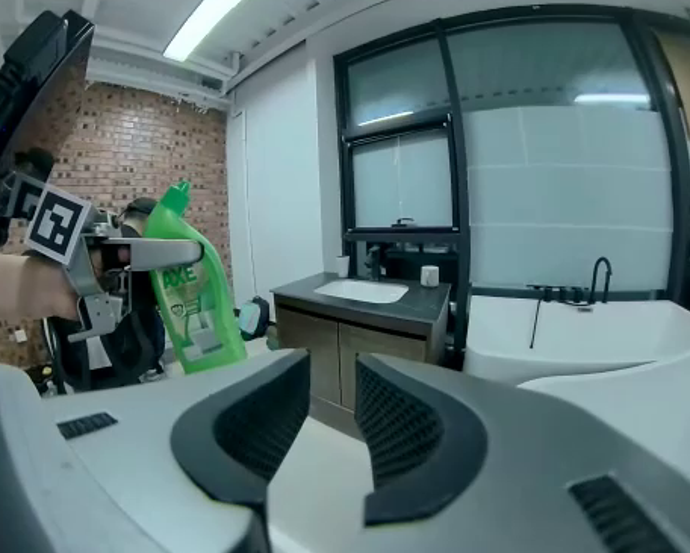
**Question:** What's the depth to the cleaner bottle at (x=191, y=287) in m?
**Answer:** approximately 0.231 m

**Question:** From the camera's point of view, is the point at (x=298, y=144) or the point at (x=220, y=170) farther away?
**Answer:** the point at (x=220, y=170)

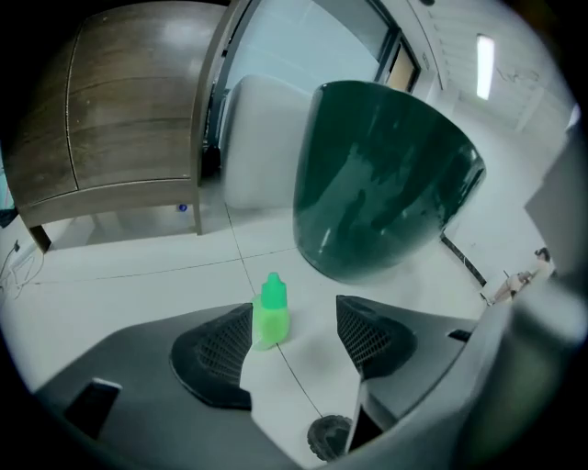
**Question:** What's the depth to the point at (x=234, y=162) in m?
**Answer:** approximately 0.502 m

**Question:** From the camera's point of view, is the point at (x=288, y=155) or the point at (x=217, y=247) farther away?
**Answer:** the point at (x=288, y=155)

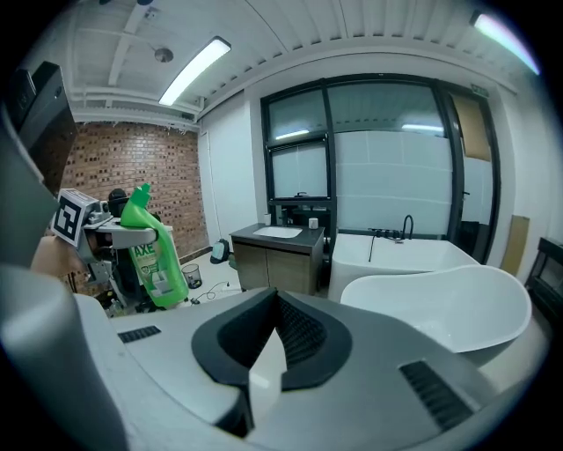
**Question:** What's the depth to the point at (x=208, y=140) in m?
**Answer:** approximately 1.957 m

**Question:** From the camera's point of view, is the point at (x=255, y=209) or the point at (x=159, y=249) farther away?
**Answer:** the point at (x=255, y=209)

